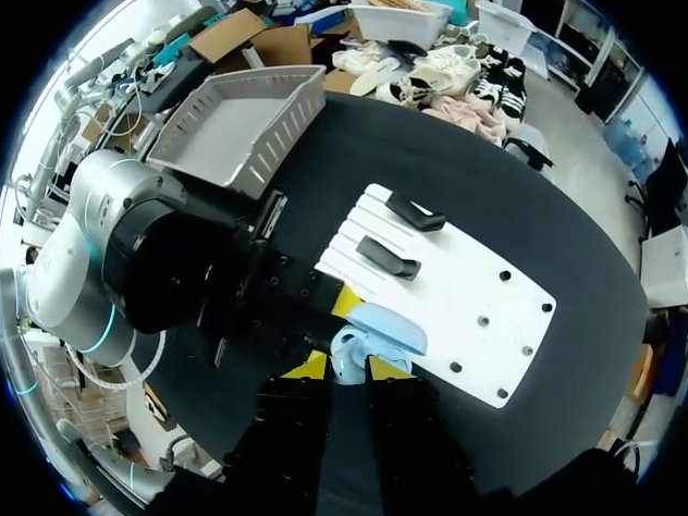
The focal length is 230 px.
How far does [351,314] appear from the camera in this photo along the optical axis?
11.7 cm

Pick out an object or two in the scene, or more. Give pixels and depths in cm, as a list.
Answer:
- earbud (346, 348): 11.2 cm

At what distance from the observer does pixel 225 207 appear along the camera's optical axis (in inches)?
13.00

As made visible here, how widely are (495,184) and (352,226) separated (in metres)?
0.21

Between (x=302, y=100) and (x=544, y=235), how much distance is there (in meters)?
0.40

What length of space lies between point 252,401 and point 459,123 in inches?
28.52

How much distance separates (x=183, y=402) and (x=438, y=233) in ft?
1.62

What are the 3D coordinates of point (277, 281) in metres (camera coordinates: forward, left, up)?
(0.138, 0.042, -0.014)

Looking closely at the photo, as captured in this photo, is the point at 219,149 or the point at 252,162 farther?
the point at 219,149

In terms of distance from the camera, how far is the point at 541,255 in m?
0.23

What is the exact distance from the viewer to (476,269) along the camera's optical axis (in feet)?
0.77

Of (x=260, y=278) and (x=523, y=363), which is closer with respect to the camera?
(x=260, y=278)

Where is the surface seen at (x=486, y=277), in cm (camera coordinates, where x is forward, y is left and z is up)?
(23.0, -16.5, -2.0)

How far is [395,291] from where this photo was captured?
0.814ft

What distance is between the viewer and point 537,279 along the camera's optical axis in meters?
0.22

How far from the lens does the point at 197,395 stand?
0.28 m

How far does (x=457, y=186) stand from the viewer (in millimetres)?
267

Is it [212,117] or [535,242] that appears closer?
[535,242]
